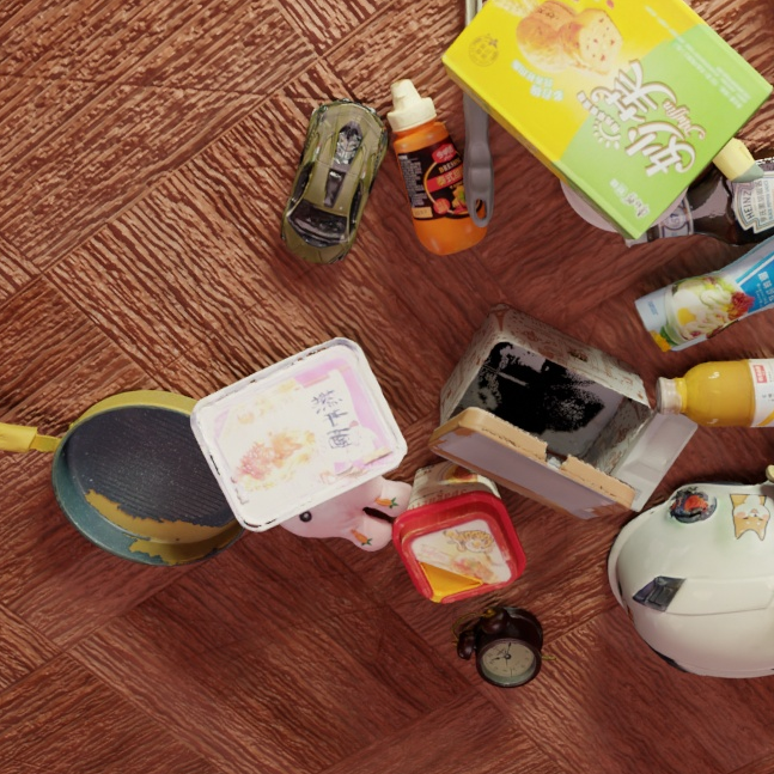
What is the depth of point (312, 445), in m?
1.02
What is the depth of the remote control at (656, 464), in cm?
114.8
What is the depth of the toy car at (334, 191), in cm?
96.5
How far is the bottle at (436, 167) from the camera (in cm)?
95.2
